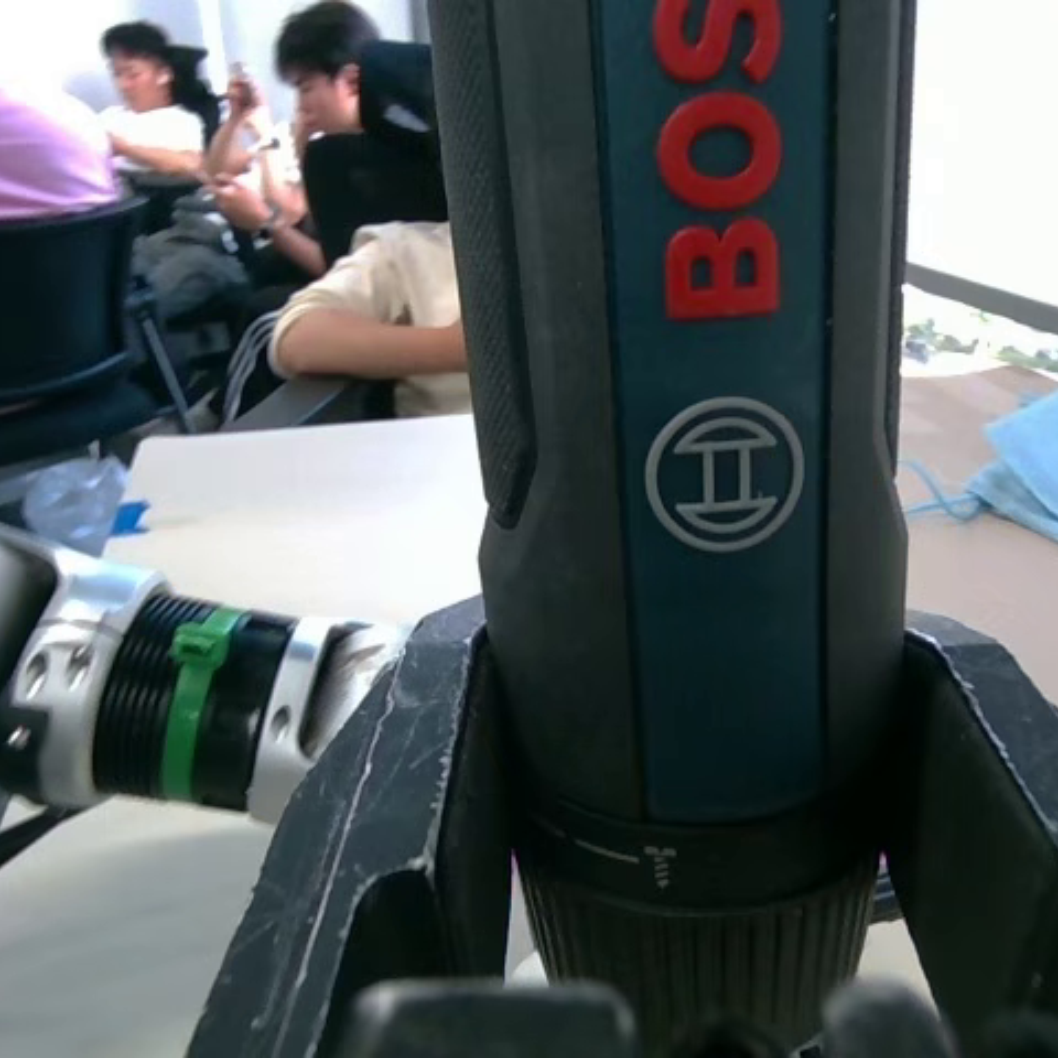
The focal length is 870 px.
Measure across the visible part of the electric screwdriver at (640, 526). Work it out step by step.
Physical span: about 3.3 cm
Edges: (488, 526), (902, 526)
Apparent span = 902 - 488 = 414 px
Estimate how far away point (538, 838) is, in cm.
7.7
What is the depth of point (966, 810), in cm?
6.6
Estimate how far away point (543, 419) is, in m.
0.063
